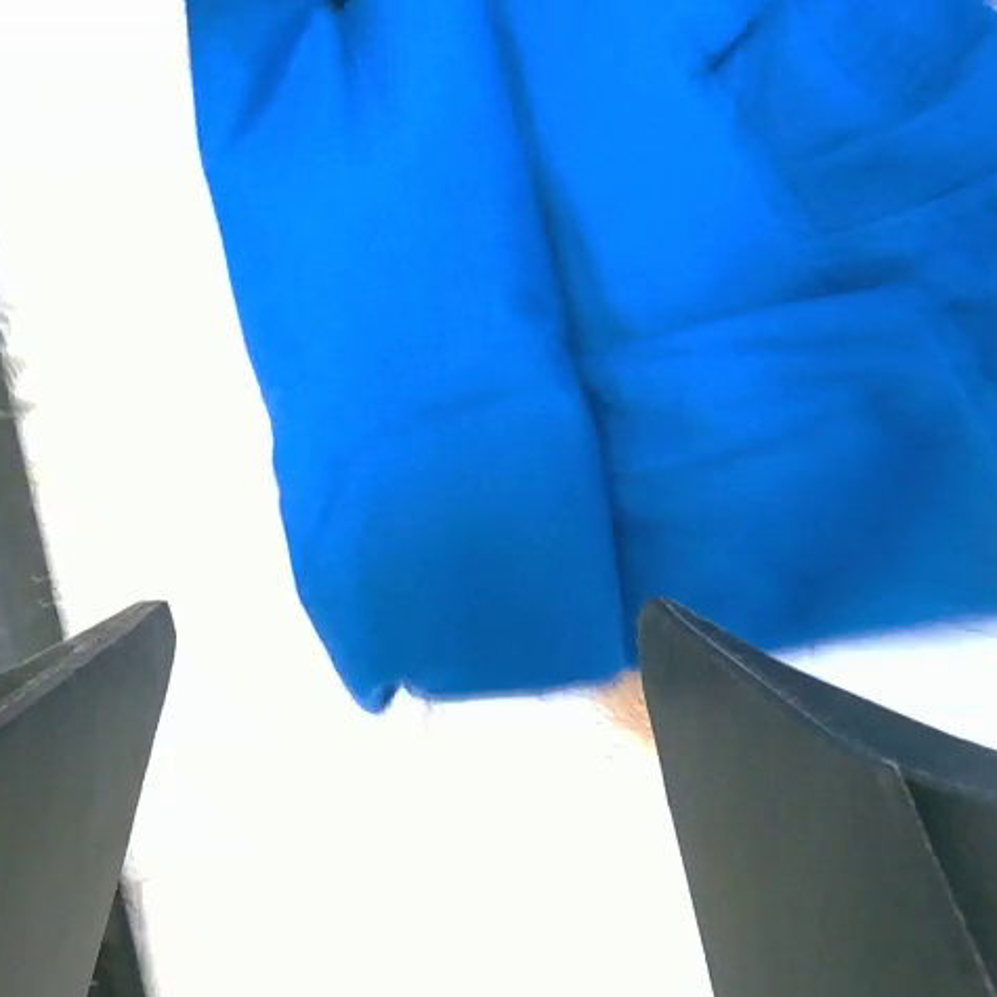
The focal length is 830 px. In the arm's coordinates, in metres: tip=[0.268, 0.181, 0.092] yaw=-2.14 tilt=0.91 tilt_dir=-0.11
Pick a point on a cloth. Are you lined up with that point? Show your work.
Cloth: pixel (670, 299)
Where the gripper would land if lowered vertically: (527, 575)
Error right in the picture ≈ 0.030 m
Error up in the picture ≈ 0.064 m
Picture right, in the arm's axes = (cos(yaw), sin(yaw)) = (cos(-2.14), sin(-2.14)) = (-0.539, -0.842)
Picture up, in the arm's axes = (-sin(yaw), cos(yaw)) = (0.842, -0.539)
Move = error right × picture right + error up × picture up = 0.030 × (-0.539, -0.842) + 0.064 × (0.842, -0.539) = (0.038, -0.060) m
New position = tip + move = (0.268, 0.181) + (0.038, -0.060) = (0.306, 0.121) m
Length of the move = √(0.038² + (-0.060)²) = 0.071 m
Lined up (within 0.02 m)? 0.071 ≥ 0.02, so no
